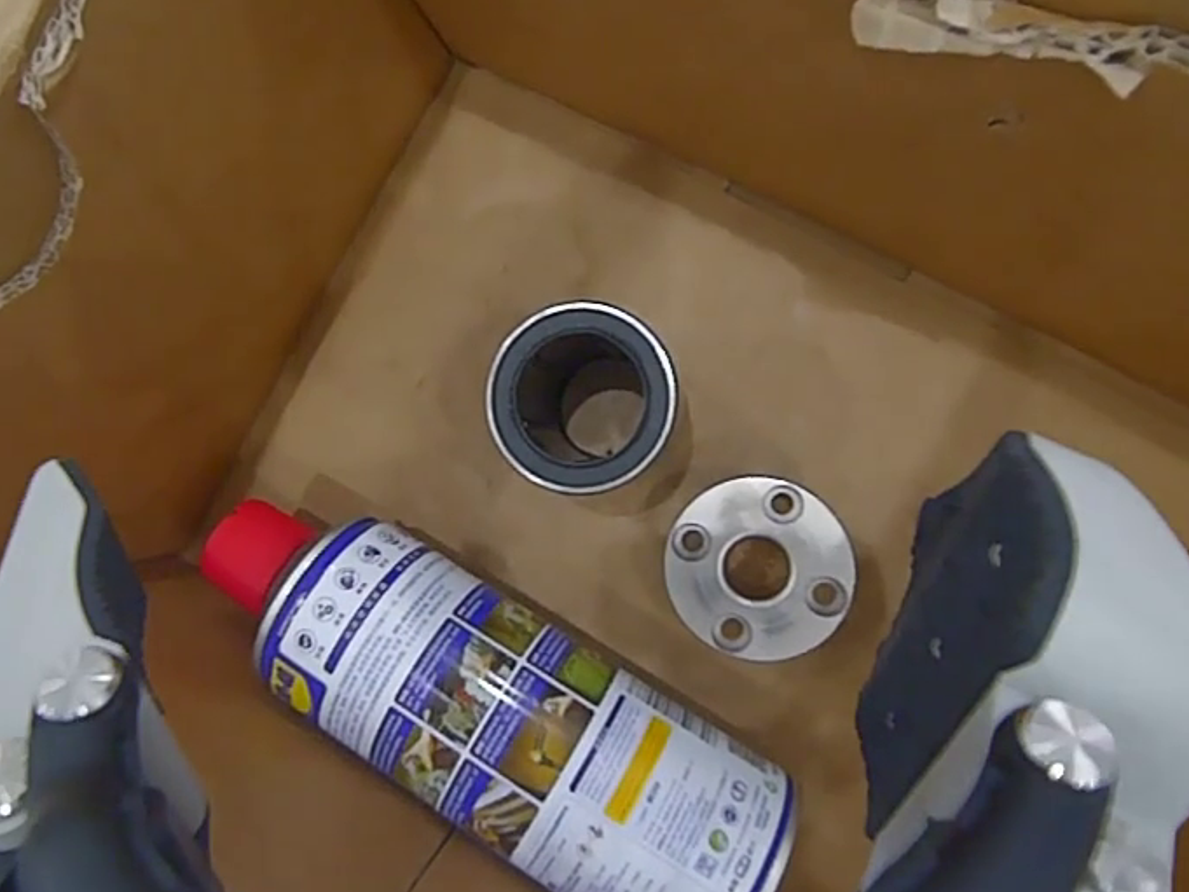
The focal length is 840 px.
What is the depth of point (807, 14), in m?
0.156
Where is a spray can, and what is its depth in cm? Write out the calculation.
Location: (543, 747)
Opposite edges: (430, 806), (554, 622)
Size in the image = √((554 - 430)² + (806 - 622)²) = 222 px
Actual size ≈ 6.2 cm
Distance from the camera = focal length × actual size / size in the image = 840 × 6.2 / 222 = 23.5 cm
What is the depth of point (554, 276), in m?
0.291
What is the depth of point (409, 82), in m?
0.284
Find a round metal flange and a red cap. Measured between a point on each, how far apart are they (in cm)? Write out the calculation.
Round metal flange: at (760, 569), depth ≈ 25.5 cm
Red cap: at (248, 550), depth ≈ 26.3 cm
Gap in the image plane ≈ 15.9 cm
Depth gap = 26.3 - 25.5 = 0.8 cm
Total distance = √(gap in the image plane² + depth gap²) = √(15.9² + 0.8²) = 15.9 cm
